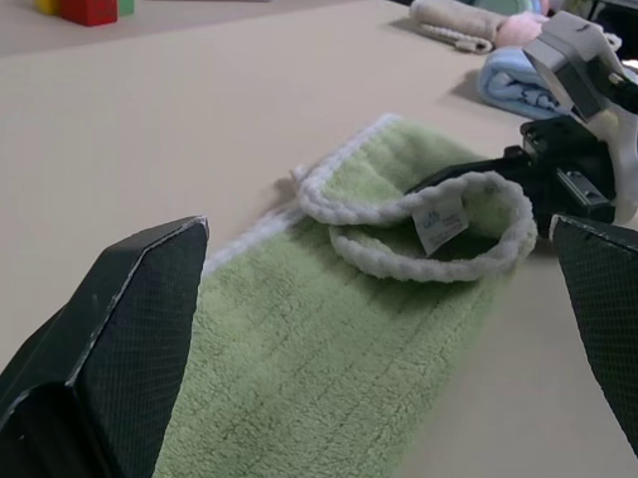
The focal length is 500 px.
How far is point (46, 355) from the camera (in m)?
0.06
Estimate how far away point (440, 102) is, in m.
0.46
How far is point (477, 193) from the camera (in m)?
0.23
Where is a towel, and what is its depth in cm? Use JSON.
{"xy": [450, 20], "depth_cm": 69.9}
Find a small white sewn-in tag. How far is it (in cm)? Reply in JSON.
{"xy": [441, 220], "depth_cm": 23.9}
